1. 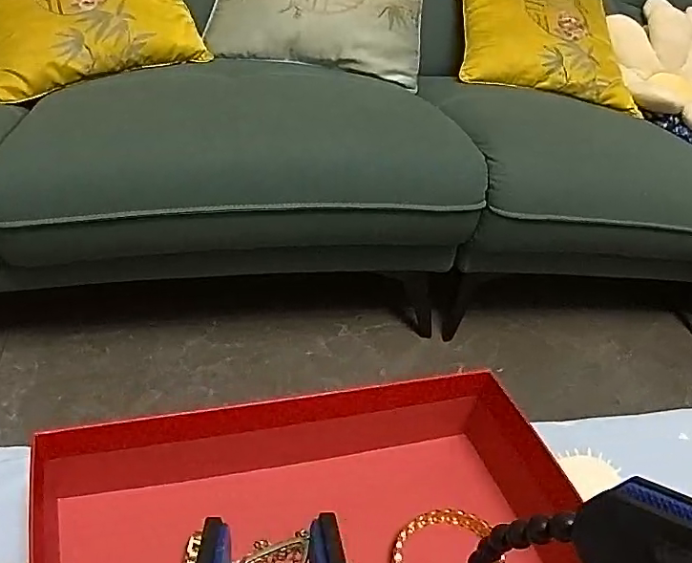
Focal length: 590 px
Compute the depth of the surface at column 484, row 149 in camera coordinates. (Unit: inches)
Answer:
34.9
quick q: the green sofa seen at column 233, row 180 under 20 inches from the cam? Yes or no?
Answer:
no
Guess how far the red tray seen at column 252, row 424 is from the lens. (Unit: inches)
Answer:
10.8
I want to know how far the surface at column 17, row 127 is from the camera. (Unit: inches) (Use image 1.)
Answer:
29.9
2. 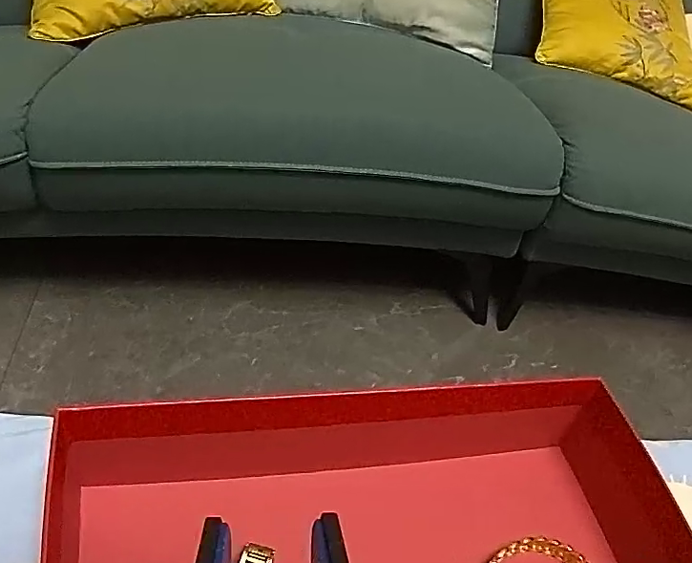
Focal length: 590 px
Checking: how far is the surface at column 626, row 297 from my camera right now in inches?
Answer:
46.3
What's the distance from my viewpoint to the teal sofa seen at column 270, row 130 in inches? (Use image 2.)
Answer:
27.1
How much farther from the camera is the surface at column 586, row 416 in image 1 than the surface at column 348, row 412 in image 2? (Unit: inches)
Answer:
28.5
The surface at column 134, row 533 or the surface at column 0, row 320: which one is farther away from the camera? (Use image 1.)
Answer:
surface at column 0, row 320
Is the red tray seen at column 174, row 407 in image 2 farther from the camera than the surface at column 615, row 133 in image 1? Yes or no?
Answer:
no
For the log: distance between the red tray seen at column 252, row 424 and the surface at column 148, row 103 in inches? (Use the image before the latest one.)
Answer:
27.3
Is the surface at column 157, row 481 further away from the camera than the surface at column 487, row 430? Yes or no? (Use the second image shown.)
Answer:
no
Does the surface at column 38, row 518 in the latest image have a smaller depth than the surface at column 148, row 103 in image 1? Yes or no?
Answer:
yes
